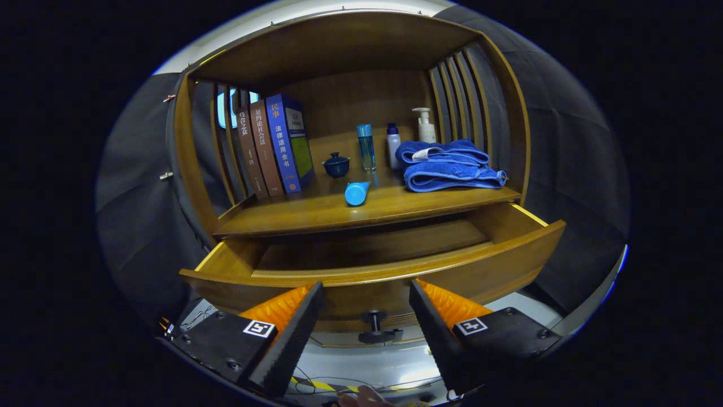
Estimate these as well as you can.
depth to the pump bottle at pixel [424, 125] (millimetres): 409
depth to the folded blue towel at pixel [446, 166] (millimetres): 255
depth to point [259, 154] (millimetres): 348
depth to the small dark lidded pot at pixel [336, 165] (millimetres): 423
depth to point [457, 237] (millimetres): 306
